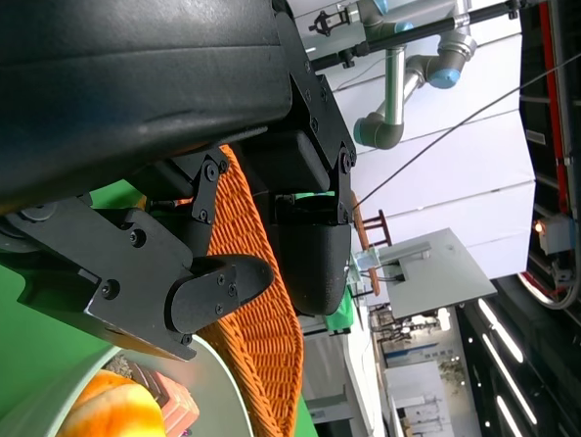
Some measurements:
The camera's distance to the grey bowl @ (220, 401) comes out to 0.26 meters.
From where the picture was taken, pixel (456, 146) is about 1.84 meters away.
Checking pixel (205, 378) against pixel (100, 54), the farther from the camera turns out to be pixel (205, 378).
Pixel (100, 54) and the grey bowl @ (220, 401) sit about 0.26 meters from each other.
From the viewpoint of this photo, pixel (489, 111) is 1.75 meters away.
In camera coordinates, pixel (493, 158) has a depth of 1.85 meters.
